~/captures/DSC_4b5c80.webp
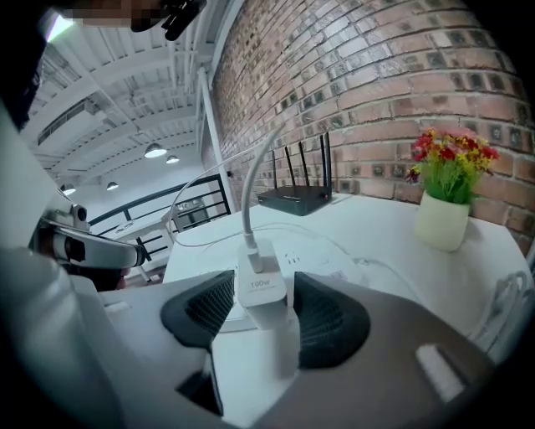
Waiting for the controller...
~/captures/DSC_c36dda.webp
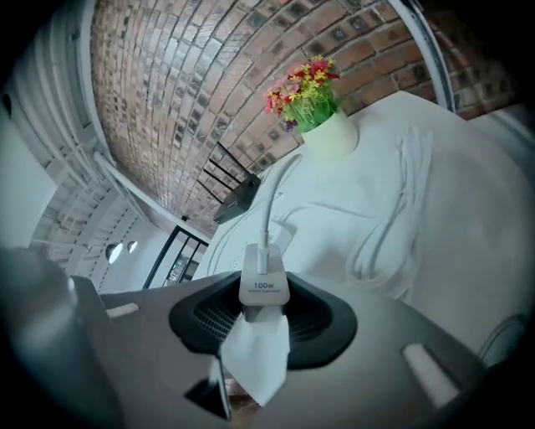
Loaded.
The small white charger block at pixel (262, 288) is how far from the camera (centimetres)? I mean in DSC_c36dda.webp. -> The camera is 7.2 centimetres from the small white charger block at pixel (262, 288).
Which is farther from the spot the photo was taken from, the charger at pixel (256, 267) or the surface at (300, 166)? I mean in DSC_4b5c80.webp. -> The surface at (300, 166) is the more distant one.
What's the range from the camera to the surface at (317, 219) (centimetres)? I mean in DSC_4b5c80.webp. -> Around 30.1 centimetres.
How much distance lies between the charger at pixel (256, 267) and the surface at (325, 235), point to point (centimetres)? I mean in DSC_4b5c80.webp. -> Approximately 19.9 centimetres.
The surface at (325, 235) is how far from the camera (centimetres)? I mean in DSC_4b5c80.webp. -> Somewhere near 23.3 centimetres.
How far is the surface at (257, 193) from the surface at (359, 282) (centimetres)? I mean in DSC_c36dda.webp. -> They're about 39.1 centimetres apart.
